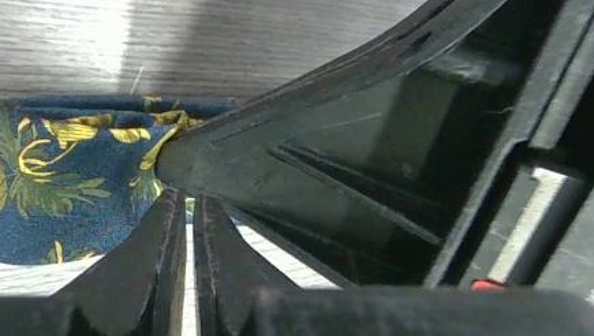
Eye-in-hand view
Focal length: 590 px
**Question:** Depth reading at the spot at pixel (550, 190)?
**Answer:** The depth is 126 millimeters.

**Question:** Roughly how far is the spot at pixel (544, 152) from the spot at pixel (410, 122) in the actual scene?
**Answer:** They're about 28 millimeters apart.

**Question:** Please report the distance between the lens and the spot at pixel (246, 93).
**Answer:** Around 198 millimeters.

**Question:** Please tell me the depth of the spot at pixel (410, 122) as seen from the camera.
**Answer:** It's roughly 142 millimeters from the lens.

**Question:** Which is farther out, the spot at pixel (544, 152) or the spot at pixel (64, 84)?
**Answer:** Farther: the spot at pixel (64, 84)

